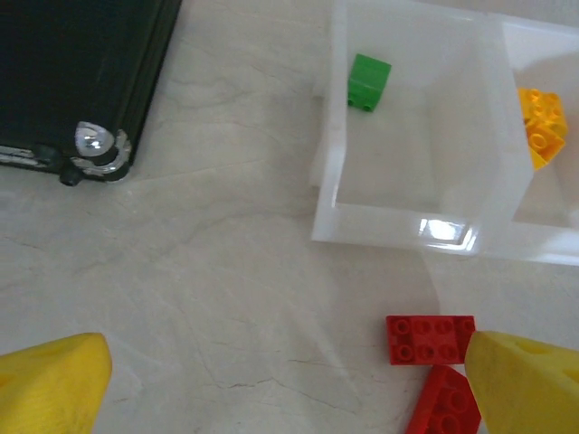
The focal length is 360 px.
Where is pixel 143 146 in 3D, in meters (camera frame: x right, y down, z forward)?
(-0.112, -0.058, 0.282)

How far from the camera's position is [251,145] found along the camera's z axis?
295 mm

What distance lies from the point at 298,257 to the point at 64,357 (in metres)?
0.199

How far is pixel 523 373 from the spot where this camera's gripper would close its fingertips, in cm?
5.3

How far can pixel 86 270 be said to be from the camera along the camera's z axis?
9.57 inches

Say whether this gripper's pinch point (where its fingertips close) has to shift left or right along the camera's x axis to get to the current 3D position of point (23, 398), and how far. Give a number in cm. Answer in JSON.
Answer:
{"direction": "left", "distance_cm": 4.8}

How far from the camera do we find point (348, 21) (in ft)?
0.897

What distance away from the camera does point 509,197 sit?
0.229 meters

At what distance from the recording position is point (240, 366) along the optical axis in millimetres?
234

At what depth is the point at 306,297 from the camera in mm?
256

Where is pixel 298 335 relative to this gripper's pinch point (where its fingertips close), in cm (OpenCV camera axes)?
(0.9, 4.6, 15.3)

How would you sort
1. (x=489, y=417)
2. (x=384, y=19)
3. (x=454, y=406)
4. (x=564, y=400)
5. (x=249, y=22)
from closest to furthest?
(x=564, y=400) → (x=489, y=417) → (x=454, y=406) → (x=384, y=19) → (x=249, y=22)

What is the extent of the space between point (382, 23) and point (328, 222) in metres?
0.167

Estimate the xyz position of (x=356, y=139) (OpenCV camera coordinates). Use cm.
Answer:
(6.3, -6.8, 30.8)

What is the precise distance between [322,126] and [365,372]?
0.190 m

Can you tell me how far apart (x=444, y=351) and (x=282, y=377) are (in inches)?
4.25

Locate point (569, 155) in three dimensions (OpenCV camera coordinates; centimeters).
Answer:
(25.4, -5.6, 31.3)

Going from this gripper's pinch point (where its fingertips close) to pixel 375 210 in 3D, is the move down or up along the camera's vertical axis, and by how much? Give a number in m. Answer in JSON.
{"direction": "up", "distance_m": 0.040}

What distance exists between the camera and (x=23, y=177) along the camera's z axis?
261 millimetres

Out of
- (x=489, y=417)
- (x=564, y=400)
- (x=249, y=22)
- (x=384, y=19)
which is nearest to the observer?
(x=564, y=400)

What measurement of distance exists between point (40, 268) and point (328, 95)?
230 millimetres

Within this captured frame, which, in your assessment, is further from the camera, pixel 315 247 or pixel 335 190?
pixel 315 247

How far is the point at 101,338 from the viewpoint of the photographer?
0.088 meters

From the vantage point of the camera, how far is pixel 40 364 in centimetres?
7.2

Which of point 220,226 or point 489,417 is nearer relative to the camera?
point 489,417

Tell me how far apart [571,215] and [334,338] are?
23.6cm

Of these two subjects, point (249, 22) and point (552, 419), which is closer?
point (552, 419)
